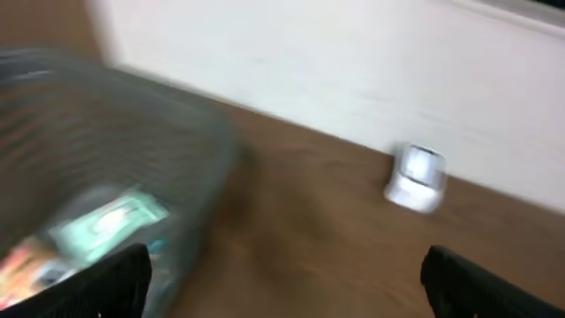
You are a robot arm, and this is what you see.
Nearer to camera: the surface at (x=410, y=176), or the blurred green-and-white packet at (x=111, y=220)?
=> the blurred green-and-white packet at (x=111, y=220)
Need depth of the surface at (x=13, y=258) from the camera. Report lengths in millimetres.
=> 398 millimeters
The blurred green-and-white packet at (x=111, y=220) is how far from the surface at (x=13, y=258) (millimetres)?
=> 126 millimeters
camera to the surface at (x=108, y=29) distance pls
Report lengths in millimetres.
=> 650 millimeters
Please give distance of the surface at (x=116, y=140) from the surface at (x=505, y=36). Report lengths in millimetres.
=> 637 millimeters
